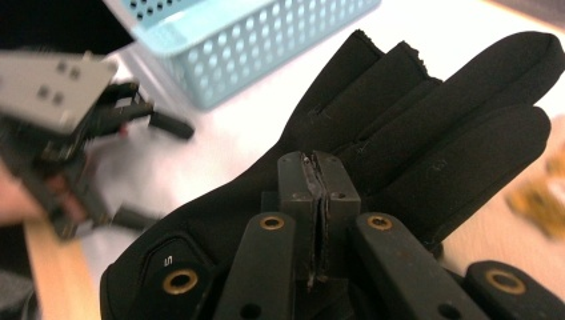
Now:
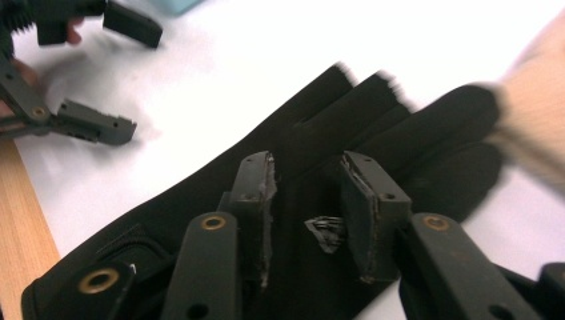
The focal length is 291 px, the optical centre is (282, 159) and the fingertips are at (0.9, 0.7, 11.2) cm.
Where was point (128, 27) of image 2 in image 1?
[168, 125]
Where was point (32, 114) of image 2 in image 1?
[100, 220]
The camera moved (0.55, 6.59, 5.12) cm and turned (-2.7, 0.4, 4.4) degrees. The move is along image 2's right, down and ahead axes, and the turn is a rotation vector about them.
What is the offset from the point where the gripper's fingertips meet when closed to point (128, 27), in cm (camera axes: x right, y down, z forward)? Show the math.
Match in image 1: (168, 125)
Lens distortion: small
Without the rotation = (168, 125) rotated by (2.7, -0.4, -4.4) degrees = (162, 120)
Disparity in y = 120 - 27 = 93 px
Pixels from centre = 120 - 159 = -39 px
Depth = (focal length * move down - pixels from centre * move ahead) / disparity = (291 * 6.59 - (-39) * 5.12) / 93 = (1917.69 - (-199.68)) / 93 = 2117.37 / 93 = 22.8 cm
Right of the camera: about -12.2 cm
Down from the camera: about -10.5 cm
From the fingertips = (right, down, depth) - fingertips = (-12.2, -10.5, 22.8) - (0.9, 0.7, 11.2) = (-13.1, -11.2, 11.6) cm
Between the fingers? no
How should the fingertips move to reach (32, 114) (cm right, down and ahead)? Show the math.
Match in image 1: (100, 220)
Lens distortion: small
Without the rotation = (100, 220) rotated by (2.7, -0.4, -4.4) degrees = (104, 220)
Disparity in y = 220 - 114 = 106 px
Pixels from centre = 220 - 159 = 61 px
Depth = (focal length * move down - pixels from centre * move ahead) / disparity = (291 * 6.59 - 61 * 5.12) / 106 = (1917.69 - 312.32) / 106 = 1605.37 / 106 = 15.1 cm
Right of the camera = (x - centre x) * depth / focal length = (32 - 282) * 15.1 / 291 = -13.0 cm
Down from the camera = (y - centre y) * depth / focal length = (114 - 159) * 15.1 / 291 = -2.3 cm
From the fingertips = (right, down, depth) - fingertips = (-13.0, -2.3, 15.1) - (0.9, 0.7, 11.2) = (-13.9, -3.0, 3.9) cm
Between the fingers? no
